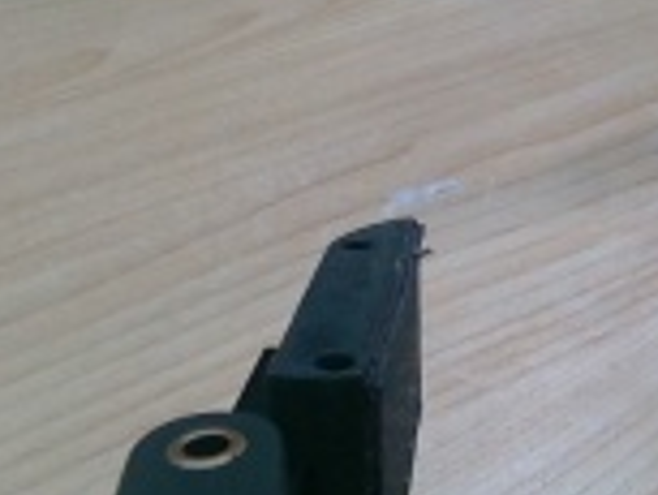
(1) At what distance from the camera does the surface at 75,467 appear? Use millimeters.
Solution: About 173 millimeters
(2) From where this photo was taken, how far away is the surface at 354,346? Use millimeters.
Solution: About 80 millimeters
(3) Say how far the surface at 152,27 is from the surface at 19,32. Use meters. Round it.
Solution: About 0.04 meters
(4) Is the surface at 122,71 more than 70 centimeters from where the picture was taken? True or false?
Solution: False
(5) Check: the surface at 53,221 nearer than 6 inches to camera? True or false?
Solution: False
